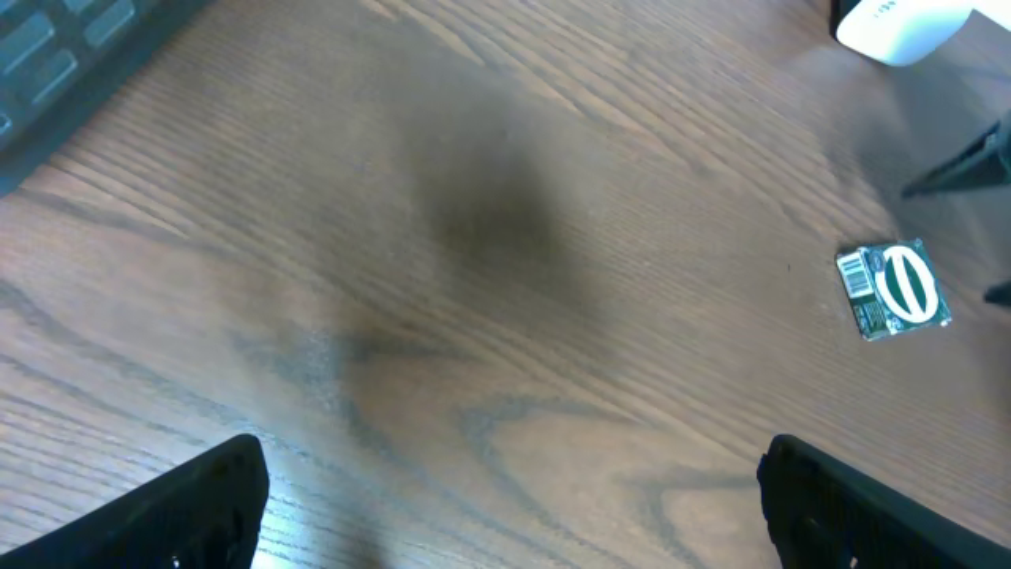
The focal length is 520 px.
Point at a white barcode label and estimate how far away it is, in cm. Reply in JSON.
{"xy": [850, 263], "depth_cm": 37.9}
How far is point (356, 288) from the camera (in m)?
0.276
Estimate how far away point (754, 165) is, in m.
0.377
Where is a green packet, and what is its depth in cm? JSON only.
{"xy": [893, 286], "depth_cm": 37.3}
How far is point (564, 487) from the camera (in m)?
0.283
